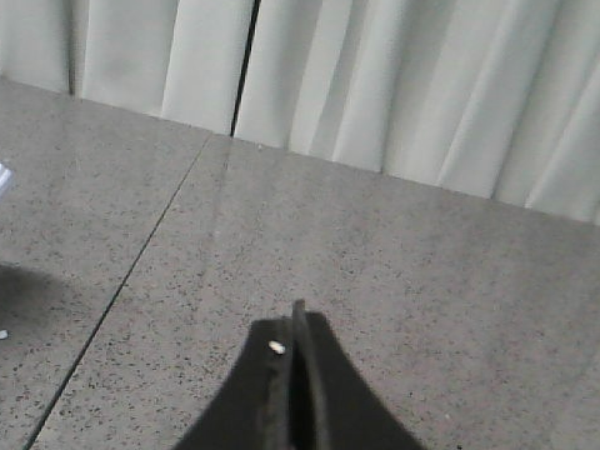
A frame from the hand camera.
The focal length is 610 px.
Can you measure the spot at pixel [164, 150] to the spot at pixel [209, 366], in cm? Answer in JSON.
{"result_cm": 33}

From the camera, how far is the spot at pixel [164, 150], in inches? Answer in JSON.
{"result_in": 26}

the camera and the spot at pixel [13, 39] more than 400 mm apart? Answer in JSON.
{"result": true}

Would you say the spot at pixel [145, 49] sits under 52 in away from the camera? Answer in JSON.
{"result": true}

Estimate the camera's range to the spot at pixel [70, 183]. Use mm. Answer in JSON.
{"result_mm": 554}

